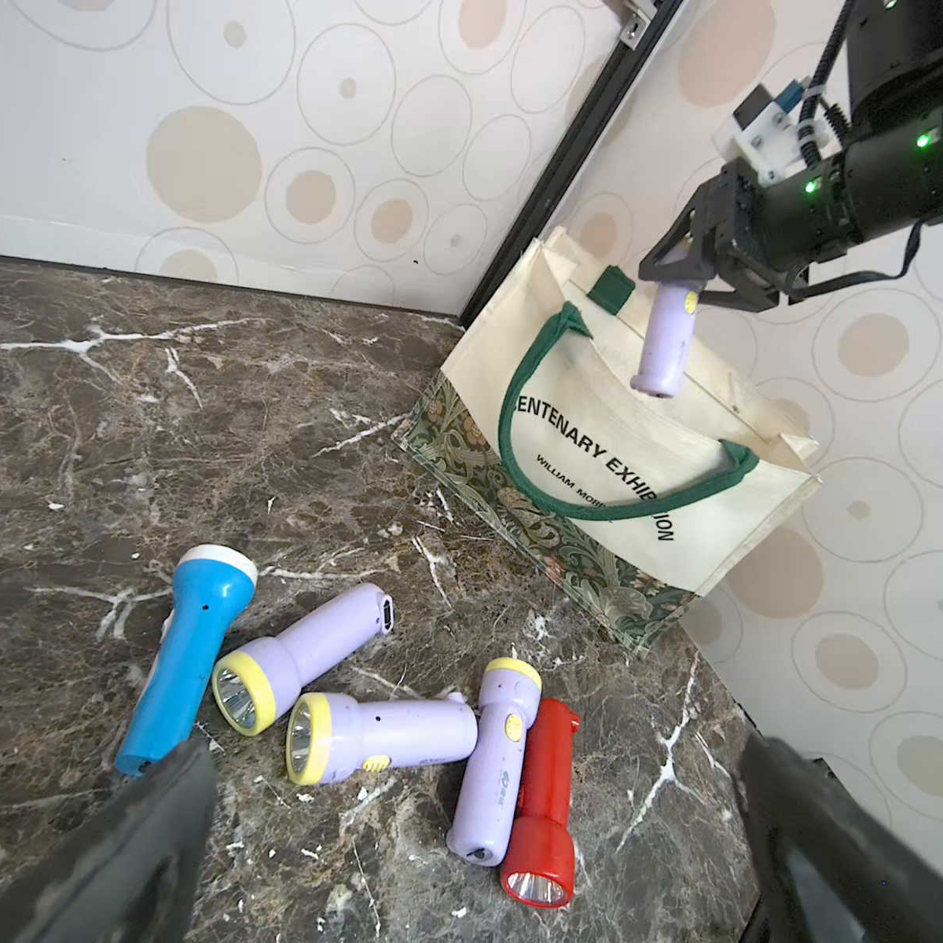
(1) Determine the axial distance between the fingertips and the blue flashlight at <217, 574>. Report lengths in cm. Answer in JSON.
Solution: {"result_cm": 19.5}
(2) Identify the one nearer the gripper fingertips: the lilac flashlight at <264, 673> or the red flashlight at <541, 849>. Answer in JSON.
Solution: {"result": "lilac flashlight"}
